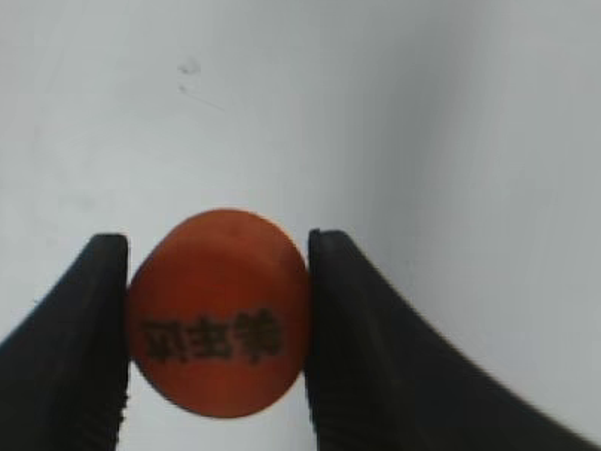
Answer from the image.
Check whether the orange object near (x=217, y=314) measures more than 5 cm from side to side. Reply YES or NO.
NO
